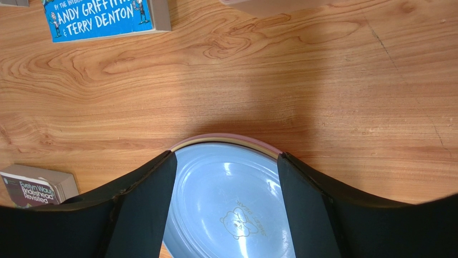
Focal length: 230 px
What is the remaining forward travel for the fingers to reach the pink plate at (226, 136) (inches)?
1.6 inches or so.

